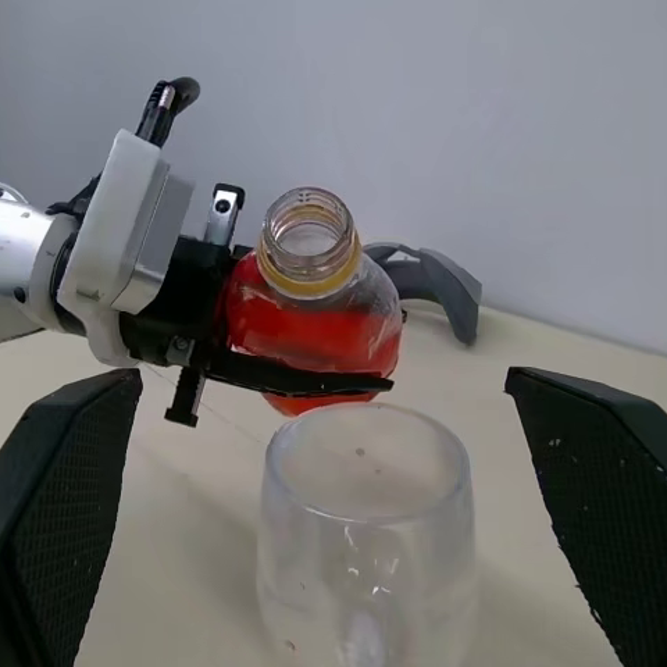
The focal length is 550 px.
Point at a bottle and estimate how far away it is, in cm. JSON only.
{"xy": [311, 305], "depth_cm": 19.3}
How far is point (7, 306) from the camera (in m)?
0.228
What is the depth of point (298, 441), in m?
0.164
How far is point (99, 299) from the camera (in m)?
0.172
